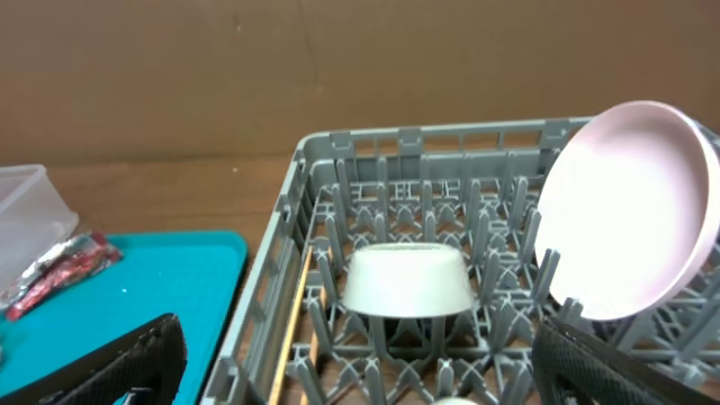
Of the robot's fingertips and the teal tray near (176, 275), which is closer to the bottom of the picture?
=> The robot's fingertips are nearer the bottom of the picture than the teal tray near (176, 275).
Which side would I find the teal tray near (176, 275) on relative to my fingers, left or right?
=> Left!
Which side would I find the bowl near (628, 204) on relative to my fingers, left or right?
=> Right!
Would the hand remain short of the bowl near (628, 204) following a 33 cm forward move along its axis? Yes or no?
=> no
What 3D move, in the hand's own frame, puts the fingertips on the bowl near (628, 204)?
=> Measured from the fingertips in gripper coordinates, the bowl near (628, 204) lies 23.7 cm to the right, 6.3 cm down and 21.8 cm forward.
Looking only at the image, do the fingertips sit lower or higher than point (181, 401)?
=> In the image, the fingertips appear higher than point (181, 401).
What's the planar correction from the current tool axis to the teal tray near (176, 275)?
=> You'd move 23.6 cm to the left and 21.1 cm down.
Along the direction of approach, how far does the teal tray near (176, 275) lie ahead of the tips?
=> Looks like 31.4 cm.
